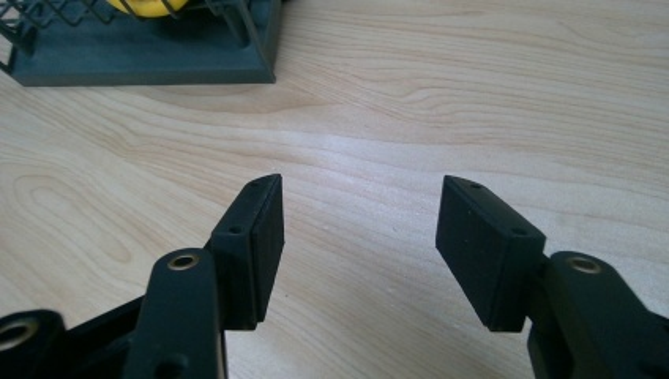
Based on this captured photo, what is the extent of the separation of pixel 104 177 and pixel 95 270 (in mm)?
62

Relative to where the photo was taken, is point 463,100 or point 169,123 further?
point 169,123

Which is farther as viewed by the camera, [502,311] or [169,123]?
[169,123]

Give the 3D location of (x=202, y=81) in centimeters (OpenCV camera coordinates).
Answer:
(-9.0, -7.4, 23.4)

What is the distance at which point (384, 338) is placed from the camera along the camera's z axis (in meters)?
0.14

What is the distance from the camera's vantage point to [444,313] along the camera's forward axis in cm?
14.4

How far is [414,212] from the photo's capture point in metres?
0.17

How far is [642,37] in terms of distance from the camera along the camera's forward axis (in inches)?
7.20

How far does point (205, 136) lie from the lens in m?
0.21

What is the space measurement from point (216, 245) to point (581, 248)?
14.8cm

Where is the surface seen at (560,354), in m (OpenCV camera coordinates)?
(0.043, 0.031, 0.064)

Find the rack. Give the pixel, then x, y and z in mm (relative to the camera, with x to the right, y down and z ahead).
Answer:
(156,60), at (-122, -89, 236)

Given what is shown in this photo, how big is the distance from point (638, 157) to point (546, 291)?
0.437ft

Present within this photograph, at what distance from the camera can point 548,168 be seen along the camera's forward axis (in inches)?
6.36

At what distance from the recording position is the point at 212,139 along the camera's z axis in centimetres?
21.2

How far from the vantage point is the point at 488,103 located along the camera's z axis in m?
0.18

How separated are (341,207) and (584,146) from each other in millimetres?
120

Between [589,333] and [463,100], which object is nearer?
[589,333]
